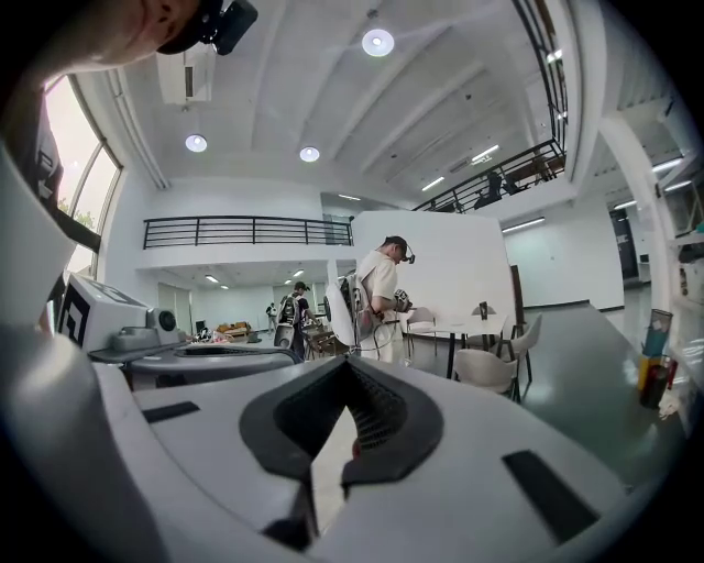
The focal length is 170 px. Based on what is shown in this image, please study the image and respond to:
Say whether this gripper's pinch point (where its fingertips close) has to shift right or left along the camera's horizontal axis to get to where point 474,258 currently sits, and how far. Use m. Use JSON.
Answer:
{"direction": "right", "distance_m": 1.988}

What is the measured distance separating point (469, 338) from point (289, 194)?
18.241 ft

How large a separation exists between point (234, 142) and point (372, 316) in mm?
6089

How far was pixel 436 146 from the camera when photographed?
4464 mm

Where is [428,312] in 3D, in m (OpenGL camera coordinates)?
(1.413, -0.628, -2.802)

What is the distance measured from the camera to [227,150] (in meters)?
3.665

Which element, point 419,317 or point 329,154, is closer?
point 419,317

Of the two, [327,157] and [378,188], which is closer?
[327,157]

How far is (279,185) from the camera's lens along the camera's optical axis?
14.823 feet

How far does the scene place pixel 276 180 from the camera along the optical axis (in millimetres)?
4481

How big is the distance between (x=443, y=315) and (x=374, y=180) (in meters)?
5.740

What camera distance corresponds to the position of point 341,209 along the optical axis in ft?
18.400

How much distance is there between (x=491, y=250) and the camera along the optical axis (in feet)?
6.818

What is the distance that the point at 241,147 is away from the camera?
148.96 inches

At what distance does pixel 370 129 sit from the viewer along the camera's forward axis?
403.4 cm

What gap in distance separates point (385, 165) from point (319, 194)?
2789 millimetres

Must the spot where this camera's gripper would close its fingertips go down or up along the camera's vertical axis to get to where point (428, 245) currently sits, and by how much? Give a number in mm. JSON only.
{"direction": "up", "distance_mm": 666}

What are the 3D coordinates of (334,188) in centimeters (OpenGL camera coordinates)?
(-52.3, 308.6, -530.1)

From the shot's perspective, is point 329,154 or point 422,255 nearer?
point 422,255

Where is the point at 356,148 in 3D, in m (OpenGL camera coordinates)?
(0.230, 4.375, -4.791)

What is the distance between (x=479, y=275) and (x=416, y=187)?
6.174 meters

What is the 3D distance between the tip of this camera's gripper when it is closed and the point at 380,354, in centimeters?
108.4

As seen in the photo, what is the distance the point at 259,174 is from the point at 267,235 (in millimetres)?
2109

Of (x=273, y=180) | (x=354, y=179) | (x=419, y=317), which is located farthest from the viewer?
(x=354, y=179)

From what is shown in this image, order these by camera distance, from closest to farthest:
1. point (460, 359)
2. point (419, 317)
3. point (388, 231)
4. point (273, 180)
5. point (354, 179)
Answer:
point (460, 359) → point (419, 317) → point (388, 231) → point (273, 180) → point (354, 179)

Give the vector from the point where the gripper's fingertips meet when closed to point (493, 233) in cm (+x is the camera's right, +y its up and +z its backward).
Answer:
(220.1, 73.5, -193.1)

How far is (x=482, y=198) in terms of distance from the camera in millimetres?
3296
